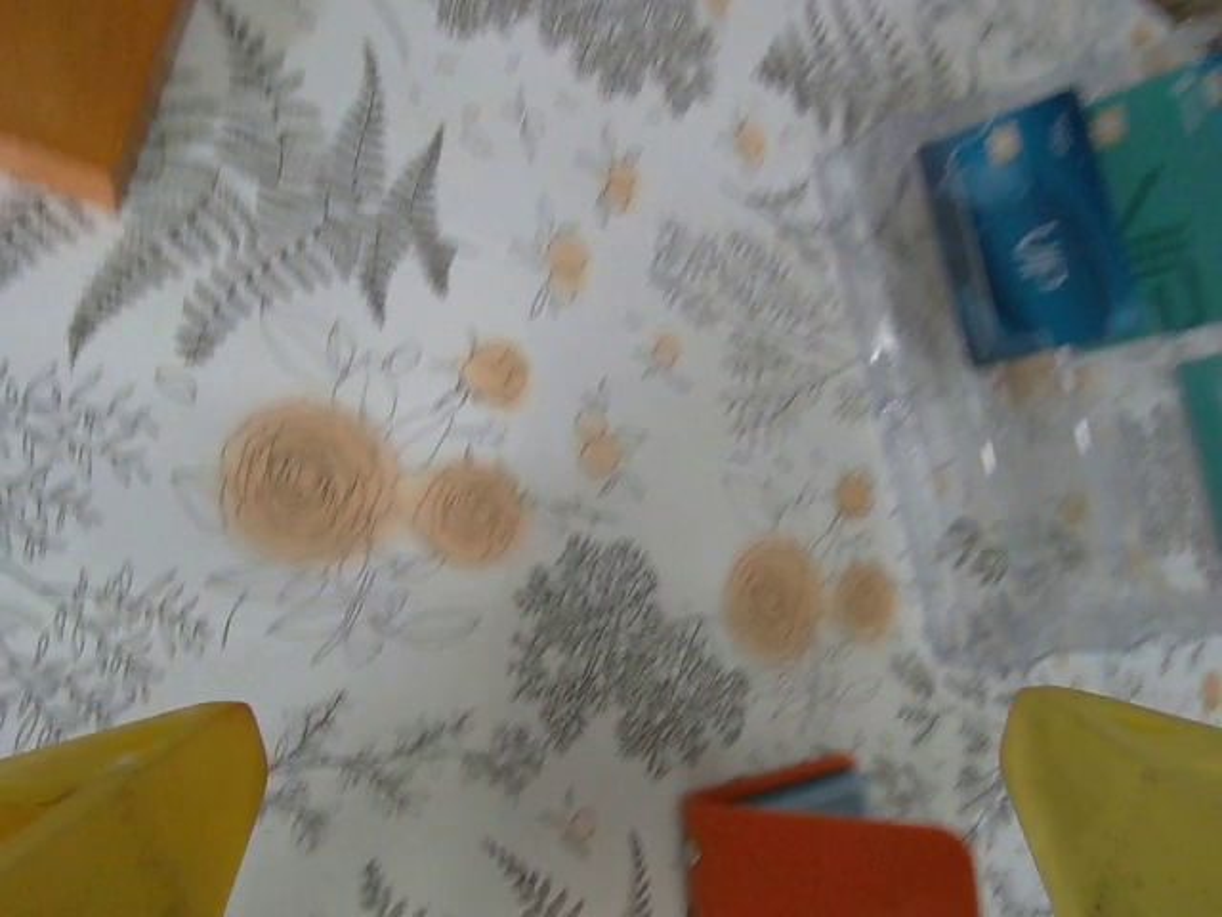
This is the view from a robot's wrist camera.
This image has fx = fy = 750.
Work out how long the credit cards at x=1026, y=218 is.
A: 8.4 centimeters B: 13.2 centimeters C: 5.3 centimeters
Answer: A
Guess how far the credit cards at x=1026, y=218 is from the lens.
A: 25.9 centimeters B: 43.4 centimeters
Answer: A
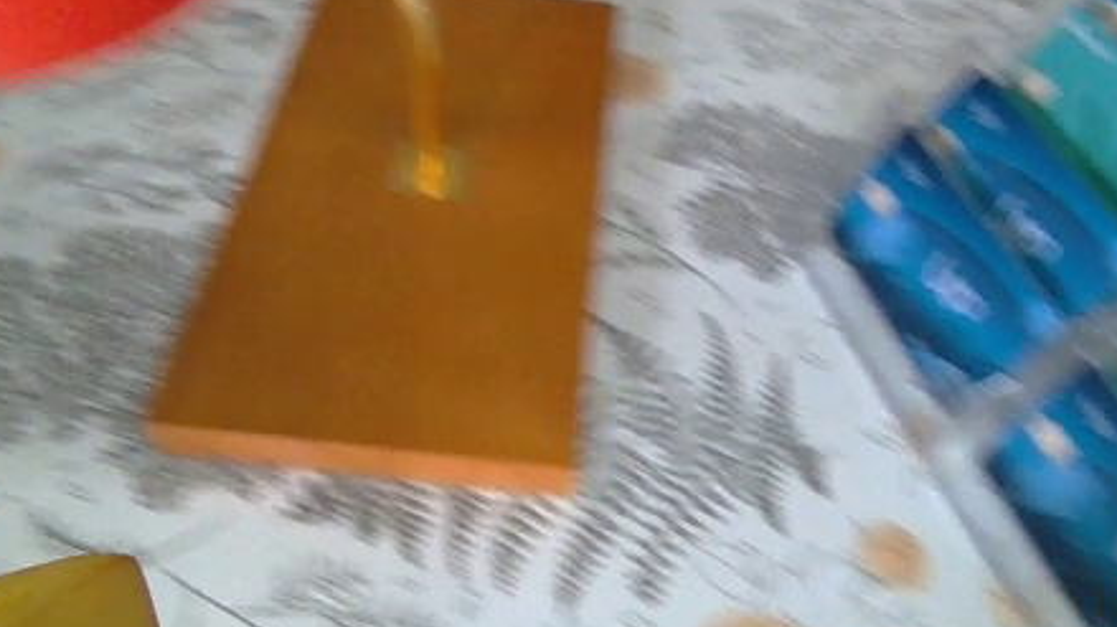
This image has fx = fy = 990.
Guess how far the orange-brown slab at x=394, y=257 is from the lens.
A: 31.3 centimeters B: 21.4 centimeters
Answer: A
